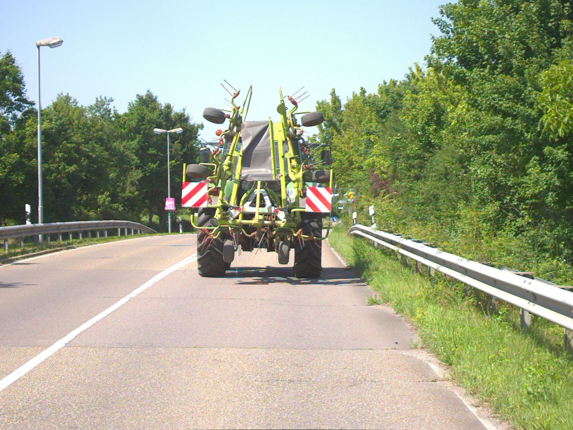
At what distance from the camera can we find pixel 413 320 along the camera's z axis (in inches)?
603

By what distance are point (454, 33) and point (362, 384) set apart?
13195mm

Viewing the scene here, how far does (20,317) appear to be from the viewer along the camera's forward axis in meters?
15.3

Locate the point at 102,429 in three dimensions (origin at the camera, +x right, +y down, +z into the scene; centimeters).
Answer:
(-120, 139, 804)

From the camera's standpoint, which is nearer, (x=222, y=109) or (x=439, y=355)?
(x=439, y=355)

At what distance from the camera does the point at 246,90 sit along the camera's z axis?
21.0m

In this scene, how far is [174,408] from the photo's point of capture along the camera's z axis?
348 inches

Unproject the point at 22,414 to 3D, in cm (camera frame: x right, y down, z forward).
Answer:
(-183, 137, 851)

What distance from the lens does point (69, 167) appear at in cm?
6796

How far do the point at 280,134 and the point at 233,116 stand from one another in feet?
3.06

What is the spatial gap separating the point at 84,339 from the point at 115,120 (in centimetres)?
6474

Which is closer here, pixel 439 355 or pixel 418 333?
pixel 439 355

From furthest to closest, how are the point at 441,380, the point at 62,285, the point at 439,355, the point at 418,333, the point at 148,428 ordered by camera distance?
1. the point at 62,285
2. the point at 418,333
3. the point at 439,355
4. the point at 441,380
5. the point at 148,428

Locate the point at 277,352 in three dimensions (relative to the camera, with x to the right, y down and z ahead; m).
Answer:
(-0.09, 1.34, 12.12)

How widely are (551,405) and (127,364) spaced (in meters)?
4.41

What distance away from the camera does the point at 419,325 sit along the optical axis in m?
14.6

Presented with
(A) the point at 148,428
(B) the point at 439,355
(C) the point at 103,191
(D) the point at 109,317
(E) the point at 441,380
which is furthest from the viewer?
(C) the point at 103,191

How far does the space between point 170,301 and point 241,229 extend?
302cm

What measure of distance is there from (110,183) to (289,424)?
70.7 m

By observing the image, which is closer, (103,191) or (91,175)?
(91,175)

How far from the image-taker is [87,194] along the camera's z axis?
70685mm

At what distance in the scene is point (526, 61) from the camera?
18482 millimetres

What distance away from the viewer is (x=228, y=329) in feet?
46.4
